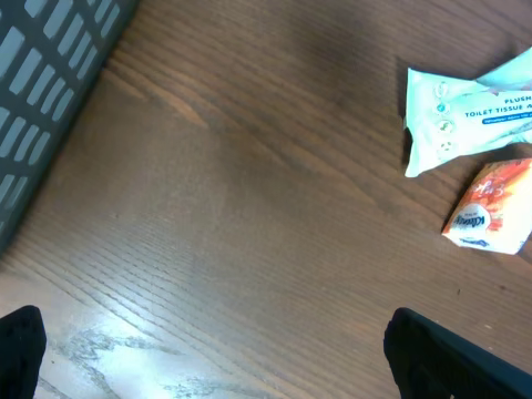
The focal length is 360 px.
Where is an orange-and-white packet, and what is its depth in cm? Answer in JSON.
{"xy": [510, 193], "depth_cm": 26.5}
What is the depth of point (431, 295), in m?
0.306
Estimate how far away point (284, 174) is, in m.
0.311
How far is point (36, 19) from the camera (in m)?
0.186
